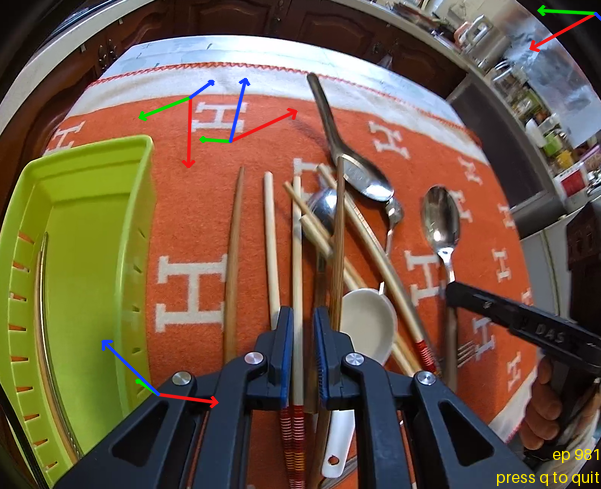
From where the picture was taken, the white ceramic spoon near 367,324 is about 12.5cm away.
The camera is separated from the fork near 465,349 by 15.8cm.
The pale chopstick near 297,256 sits 14.3cm from the camera.
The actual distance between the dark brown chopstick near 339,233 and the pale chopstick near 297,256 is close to 2.9cm.
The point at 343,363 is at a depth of 7.5cm.
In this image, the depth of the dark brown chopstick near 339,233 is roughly 13.6cm.
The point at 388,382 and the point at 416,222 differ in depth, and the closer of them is the point at 388,382.
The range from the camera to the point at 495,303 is 11.5cm.
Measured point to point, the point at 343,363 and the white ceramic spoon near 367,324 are 5.5cm apart.
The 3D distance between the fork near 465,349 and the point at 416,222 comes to 12.8cm.
